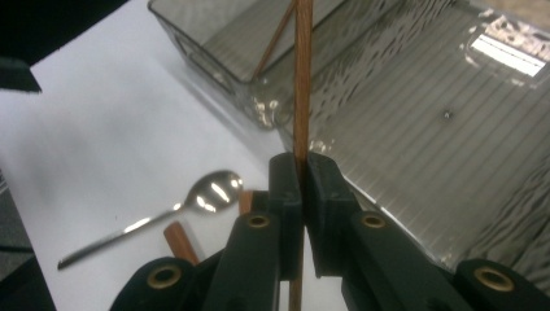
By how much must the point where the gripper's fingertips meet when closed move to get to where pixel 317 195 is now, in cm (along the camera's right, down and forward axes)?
(0.3, 0.4, -3.4)

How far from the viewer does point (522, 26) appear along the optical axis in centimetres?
27.0

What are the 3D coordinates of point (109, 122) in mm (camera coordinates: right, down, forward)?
(-185, -37, 314)

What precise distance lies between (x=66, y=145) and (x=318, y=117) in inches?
10.91

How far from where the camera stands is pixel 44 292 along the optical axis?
32.0cm

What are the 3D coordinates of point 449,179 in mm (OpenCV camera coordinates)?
(142, 20, 227)

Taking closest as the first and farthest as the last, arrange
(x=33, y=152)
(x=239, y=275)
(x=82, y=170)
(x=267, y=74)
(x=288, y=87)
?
(x=239, y=275) → (x=267, y=74) → (x=288, y=87) → (x=82, y=170) → (x=33, y=152)

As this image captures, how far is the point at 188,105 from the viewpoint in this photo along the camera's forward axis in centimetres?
30.4

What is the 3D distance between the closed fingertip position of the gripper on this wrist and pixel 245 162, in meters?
0.16

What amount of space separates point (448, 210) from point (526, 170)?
6.9cm

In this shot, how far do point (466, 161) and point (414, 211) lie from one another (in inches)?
2.45

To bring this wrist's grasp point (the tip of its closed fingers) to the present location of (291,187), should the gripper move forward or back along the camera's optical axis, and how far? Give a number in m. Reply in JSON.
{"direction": "back", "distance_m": 0.032}

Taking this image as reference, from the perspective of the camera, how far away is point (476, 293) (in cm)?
5.1

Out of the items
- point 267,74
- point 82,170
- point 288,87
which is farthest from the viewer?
point 82,170

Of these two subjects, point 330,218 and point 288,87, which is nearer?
point 330,218

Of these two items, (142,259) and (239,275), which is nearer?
(239,275)

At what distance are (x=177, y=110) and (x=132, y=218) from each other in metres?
0.12

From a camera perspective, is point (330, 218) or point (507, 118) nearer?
point (330, 218)

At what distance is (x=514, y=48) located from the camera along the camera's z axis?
0.26m

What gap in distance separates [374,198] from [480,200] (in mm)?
79

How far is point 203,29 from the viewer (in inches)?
12.73

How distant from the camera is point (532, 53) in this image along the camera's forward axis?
0.845ft

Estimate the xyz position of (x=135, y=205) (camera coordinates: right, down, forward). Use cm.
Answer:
(-13.3, 4.8, 26.8)

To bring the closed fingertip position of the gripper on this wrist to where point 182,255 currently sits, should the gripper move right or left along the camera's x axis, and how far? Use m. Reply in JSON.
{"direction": "left", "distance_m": 0.084}

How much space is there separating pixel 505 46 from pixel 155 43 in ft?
1.25

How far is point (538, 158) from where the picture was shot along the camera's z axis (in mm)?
221

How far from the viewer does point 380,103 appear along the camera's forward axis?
10.46 inches
